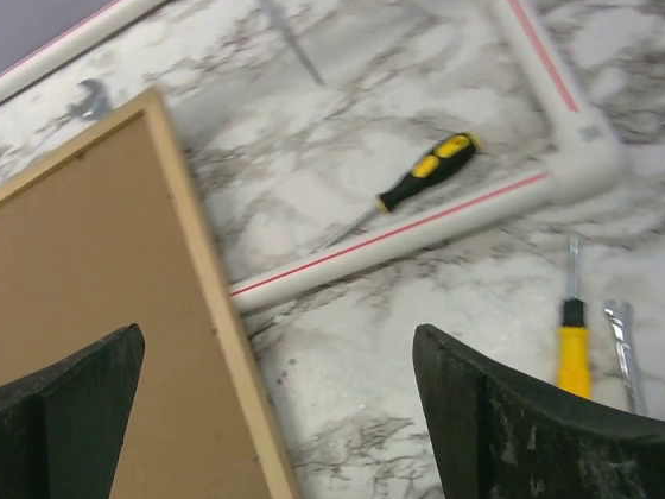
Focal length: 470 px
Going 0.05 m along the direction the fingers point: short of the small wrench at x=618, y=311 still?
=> Yes.
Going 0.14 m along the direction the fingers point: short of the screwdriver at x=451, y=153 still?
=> Yes.
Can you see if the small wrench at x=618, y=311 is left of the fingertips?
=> No.
